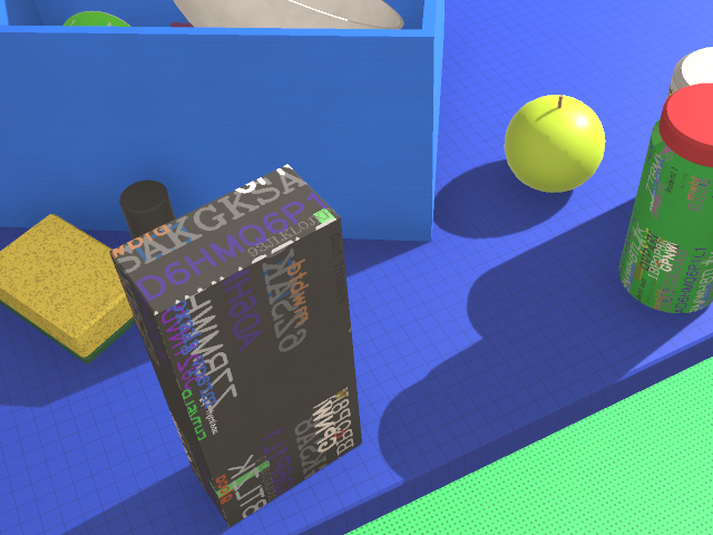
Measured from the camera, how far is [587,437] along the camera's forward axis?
4.713 ft

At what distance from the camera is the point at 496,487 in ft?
4.549

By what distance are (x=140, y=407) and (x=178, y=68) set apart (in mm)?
210

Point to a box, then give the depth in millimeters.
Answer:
[250, 337], 404 millimeters

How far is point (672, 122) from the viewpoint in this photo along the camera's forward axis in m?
0.495

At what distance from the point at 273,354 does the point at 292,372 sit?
0.075 feet

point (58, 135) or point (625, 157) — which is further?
point (625, 157)

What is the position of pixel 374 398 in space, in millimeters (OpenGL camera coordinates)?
(11, -81, -552)

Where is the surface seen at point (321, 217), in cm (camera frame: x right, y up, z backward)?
(-1.5, 2.2, -39.0)

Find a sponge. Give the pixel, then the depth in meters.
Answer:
[61,287], 0.587 meters

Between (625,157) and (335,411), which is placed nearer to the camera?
(335,411)

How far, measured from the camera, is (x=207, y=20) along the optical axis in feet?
1.996

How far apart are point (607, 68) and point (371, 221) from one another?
0.280 m

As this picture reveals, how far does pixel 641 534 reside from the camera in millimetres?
1323

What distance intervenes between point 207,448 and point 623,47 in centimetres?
53.9

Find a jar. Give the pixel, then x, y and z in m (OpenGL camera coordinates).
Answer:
[695, 195], at (0.191, 0.040, -0.502)

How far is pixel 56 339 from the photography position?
59.0 cm

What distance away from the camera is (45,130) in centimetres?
59.6

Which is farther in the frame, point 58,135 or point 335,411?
point 58,135

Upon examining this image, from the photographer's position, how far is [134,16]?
0.821m
